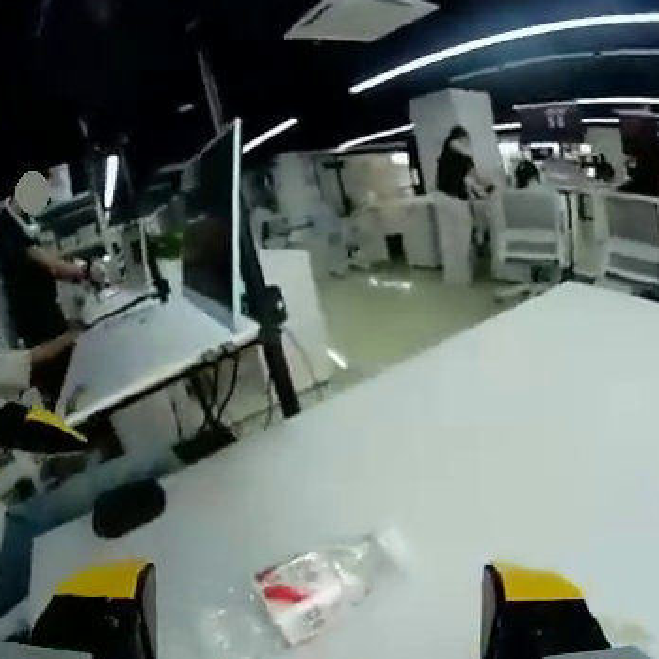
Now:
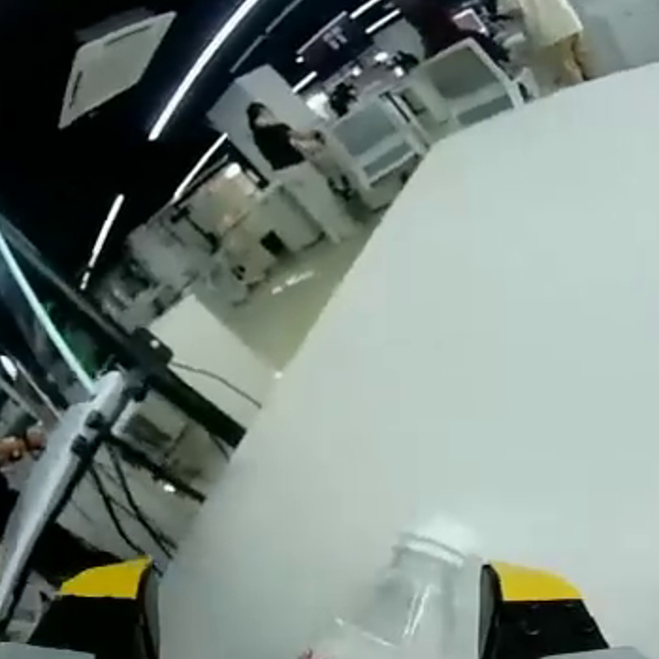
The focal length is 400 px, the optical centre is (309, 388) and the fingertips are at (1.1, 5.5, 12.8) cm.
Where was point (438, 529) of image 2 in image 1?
[388, 542]
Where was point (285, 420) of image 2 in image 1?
[338, 420]
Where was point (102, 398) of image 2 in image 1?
[240, 338]
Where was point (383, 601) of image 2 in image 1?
[347, 555]
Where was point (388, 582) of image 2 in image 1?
[349, 550]
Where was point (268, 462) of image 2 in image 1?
[310, 440]
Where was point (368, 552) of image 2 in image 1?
[343, 528]
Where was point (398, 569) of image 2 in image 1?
[359, 546]
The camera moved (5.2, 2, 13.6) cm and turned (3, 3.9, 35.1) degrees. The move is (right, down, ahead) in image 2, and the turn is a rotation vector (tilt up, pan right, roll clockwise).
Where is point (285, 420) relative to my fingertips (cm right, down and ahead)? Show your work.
Same point in image 1: (338, 420)
Lens distortion: small
Without the rotation = (338, 420) rotated by (-3, -3.9, -35.1) degrees = (332, 425)
Shift in x = 332 - 285 = 47 px
Pixels from centre = 332 - 309 = 23 px
Depth = (focal length · move right - pixels from centre · move ahead) / shift = (400 · 5.2 - 23 · 13.6) / 47 = (2080 - 312.8) / 47 = 1767.2 / 47 = 37.6 cm
Right of the camera = (x - centre x) · depth / focal length = (285 - 309) · 37.6 / 400 = -2.3 cm
Down from the camera = (y - centre y) · depth / focal length = (420 - 388) · 37.6 / 400 = 3.0 cm
From the fingertips = (right, down, depth) - fingertips = (-2.3, 3.0, 37.6) - (1.1, 5.5, 12.8) = (-3.4, -2.5, 24.8) cm
Between the fingers? no
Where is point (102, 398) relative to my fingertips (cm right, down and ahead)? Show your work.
Same point in image 1: (240, 338)
Lens distortion: too large to triangulate
Depth ≈ 29.6 cm
Right of the camera ≈ -17.0 cm
Down from the camera ≈ 0.8 cm
From the fingertips = (right, down, depth) - fingertips = (-17.0, 0.8, 29.6) - (1.1, 5.5, 12.8) = (-18.1, -4.7, 16.8) cm
Between the fingers? no
